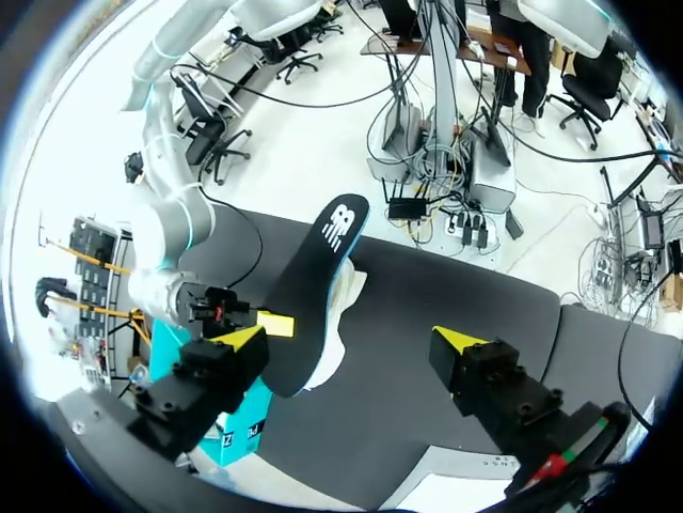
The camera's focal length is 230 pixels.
From the viewpoint of this photo, point x=365, y=123 is 63 in away.
In this image, point x=228, y=144 is behind point x=435, y=305 by roughly 63 in.
In this image, the depth of point x=426, y=305 is roughly 16 in.
Point x=506, y=134 has a depth from the camera of 33 in.
